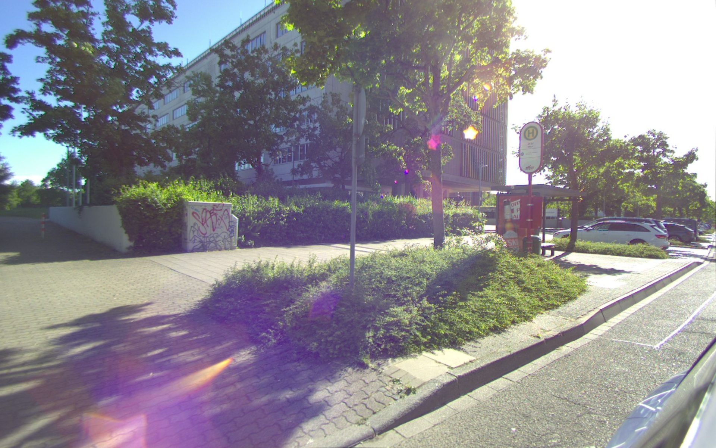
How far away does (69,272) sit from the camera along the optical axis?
7636 mm

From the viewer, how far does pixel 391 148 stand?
875 inches

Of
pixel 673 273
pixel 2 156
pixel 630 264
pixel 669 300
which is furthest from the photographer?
pixel 2 156

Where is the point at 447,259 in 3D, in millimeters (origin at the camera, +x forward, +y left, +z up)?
(6171, -1573, -632)

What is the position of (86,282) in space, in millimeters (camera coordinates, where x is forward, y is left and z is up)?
(6794, 4894, -1111)

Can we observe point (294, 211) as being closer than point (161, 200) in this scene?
No

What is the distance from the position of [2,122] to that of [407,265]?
1839 centimetres

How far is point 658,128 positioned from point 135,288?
2934 centimetres

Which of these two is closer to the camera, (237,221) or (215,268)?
(215,268)

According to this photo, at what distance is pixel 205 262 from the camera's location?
934 centimetres

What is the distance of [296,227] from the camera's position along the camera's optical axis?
14.9 m

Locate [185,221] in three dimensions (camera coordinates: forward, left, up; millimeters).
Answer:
(11425, 5165, -66)

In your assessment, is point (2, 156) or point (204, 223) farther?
point (2, 156)

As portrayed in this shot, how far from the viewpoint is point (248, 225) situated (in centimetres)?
1315

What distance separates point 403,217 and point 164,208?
11766 mm

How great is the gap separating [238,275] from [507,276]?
434 cm

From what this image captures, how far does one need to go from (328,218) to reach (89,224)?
904 centimetres

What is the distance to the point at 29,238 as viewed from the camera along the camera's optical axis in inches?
516

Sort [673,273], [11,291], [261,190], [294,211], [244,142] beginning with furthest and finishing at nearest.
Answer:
[244,142] > [261,190] > [294,211] > [673,273] > [11,291]

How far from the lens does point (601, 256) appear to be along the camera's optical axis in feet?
43.4

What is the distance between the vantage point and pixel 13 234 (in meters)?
14.1

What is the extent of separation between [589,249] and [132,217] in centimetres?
1683

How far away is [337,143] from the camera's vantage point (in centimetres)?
2083
